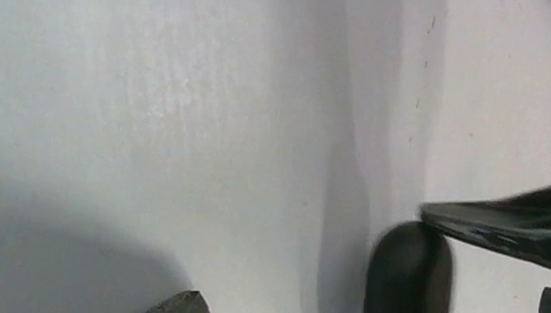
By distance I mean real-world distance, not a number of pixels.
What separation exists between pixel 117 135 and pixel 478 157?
20.2 centimetres

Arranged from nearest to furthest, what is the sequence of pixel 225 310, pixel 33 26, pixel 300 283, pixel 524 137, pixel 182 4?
pixel 33 26 → pixel 182 4 → pixel 225 310 → pixel 300 283 → pixel 524 137

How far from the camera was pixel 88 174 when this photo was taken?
5.12 inches

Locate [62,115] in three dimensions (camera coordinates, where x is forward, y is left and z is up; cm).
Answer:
(12.5, 4.1, 0.8)

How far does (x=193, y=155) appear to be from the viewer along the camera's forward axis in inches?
5.91

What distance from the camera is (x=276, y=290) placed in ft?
0.590

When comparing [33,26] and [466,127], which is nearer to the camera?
[33,26]

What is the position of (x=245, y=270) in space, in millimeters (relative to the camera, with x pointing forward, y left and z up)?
(168, 8, -32)

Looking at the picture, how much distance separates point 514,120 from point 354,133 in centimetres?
15.7

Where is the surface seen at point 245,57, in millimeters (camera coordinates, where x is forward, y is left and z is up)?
(160, 7, 25)

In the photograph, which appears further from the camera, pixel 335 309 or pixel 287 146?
pixel 335 309

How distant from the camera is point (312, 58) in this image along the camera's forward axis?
0.180 meters

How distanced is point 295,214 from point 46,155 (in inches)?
3.13

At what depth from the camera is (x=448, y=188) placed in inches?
10.39

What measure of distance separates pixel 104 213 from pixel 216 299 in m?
0.043

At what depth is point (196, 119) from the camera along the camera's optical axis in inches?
5.91

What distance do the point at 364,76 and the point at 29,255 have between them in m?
0.120

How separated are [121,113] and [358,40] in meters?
0.090

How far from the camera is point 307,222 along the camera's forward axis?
188mm

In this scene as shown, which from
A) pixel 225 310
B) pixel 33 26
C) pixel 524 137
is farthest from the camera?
pixel 524 137

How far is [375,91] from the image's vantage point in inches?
8.16

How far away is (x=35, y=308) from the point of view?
124 millimetres

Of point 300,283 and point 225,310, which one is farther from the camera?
point 300,283
